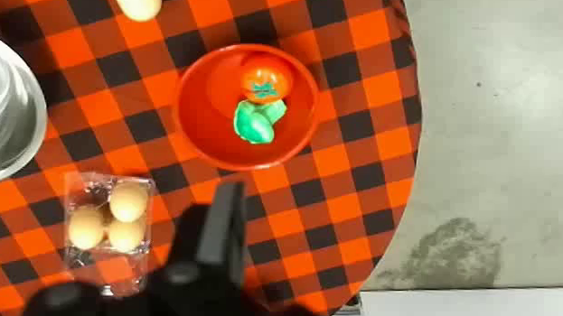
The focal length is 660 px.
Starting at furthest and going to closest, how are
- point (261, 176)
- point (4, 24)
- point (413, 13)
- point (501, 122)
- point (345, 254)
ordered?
1. point (501, 122)
2. point (413, 13)
3. point (345, 254)
4. point (261, 176)
5. point (4, 24)

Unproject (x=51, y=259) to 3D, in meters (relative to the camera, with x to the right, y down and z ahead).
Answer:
(-0.304, 0.135, 0.896)

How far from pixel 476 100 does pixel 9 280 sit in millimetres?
1165

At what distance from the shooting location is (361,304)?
196.0cm

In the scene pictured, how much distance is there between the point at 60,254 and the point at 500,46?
3.692ft

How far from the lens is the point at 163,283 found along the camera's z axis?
0.116 meters

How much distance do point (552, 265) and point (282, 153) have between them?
1503 mm

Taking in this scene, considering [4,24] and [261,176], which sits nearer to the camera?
[4,24]

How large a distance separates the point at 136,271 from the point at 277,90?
12.84 inches

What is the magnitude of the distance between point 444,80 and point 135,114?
39.86 inches

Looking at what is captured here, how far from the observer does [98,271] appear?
876 millimetres

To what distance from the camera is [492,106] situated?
1653mm

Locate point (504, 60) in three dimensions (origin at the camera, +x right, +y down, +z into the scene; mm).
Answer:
(541, -236, 1583)

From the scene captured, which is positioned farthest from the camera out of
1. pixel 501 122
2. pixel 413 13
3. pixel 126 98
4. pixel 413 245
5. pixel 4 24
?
pixel 413 245

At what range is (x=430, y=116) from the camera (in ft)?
5.445

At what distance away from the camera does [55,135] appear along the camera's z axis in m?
0.791

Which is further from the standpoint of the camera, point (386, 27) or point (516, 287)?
point (516, 287)

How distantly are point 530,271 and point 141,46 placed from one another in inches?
63.28

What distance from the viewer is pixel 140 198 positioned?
2.662 ft

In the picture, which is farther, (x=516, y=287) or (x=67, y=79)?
(x=516, y=287)

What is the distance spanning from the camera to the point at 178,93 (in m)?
0.706

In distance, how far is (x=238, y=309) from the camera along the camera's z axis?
108 millimetres

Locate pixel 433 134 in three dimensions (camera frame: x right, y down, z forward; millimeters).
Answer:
(390, -62, 1691)
